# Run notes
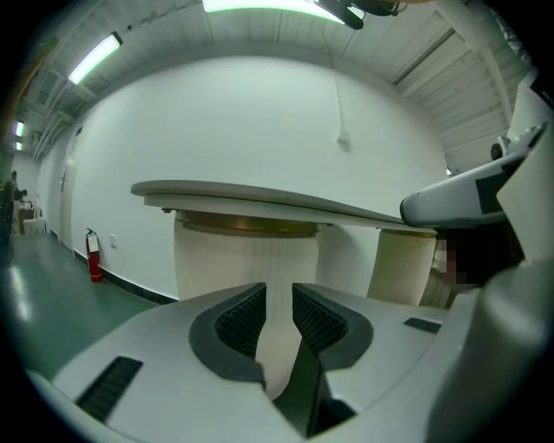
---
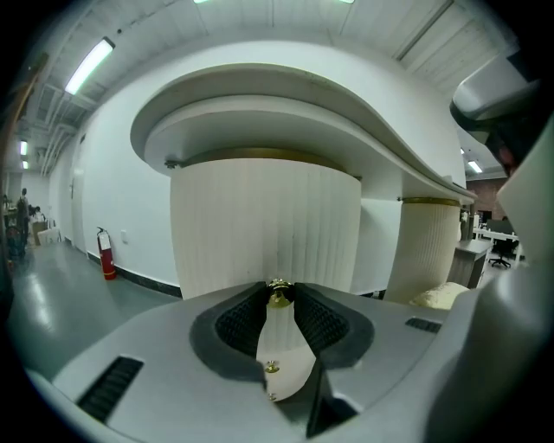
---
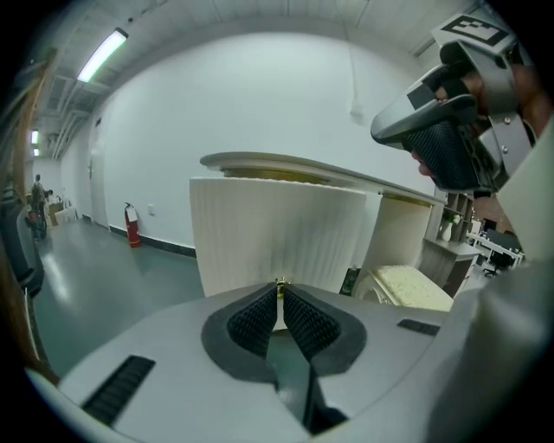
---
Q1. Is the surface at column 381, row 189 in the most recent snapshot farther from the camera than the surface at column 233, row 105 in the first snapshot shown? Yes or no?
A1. no

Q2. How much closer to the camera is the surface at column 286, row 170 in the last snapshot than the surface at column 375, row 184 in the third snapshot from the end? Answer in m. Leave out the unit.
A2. 0.523

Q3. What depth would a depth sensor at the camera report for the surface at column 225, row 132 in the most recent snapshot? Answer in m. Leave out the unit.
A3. 0.796

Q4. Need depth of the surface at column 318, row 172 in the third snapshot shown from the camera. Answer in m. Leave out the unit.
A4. 0.307

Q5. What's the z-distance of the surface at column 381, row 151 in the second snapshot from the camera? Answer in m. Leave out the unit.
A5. 0.128

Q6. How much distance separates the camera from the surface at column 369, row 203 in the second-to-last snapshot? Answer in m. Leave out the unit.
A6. 0.678

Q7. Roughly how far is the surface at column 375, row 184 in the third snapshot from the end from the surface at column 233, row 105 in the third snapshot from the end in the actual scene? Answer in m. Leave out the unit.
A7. 1.152

